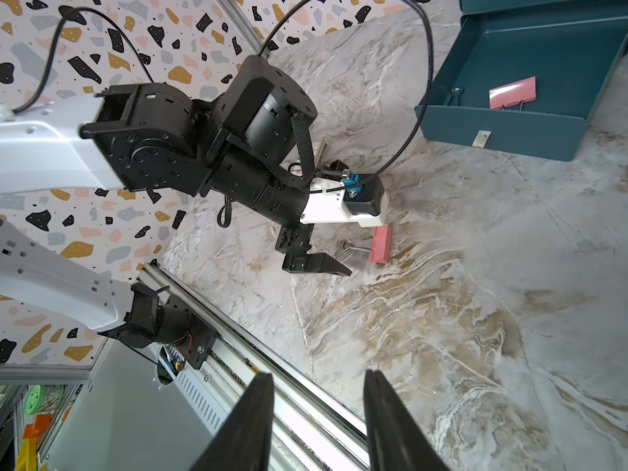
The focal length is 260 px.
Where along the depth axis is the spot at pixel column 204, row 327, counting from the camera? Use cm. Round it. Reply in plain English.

Approximately 51 centimeters.

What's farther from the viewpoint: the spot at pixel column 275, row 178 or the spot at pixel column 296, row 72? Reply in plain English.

That's the spot at pixel column 296, row 72.

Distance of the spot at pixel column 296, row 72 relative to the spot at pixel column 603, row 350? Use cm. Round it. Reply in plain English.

Around 77 centimeters.

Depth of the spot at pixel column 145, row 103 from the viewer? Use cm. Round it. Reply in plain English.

It's about 21 centimeters away.

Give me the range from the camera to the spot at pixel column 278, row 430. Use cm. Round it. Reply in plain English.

The spot at pixel column 278, row 430 sits about 37 centimeters away.

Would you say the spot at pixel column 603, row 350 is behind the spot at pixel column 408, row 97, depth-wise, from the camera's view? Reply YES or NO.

NO

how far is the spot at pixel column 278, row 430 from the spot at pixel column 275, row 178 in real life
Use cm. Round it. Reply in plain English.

About 32 centimeters apart.

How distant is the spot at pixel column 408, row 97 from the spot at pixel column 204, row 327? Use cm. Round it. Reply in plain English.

It comes to 55 centimeters.

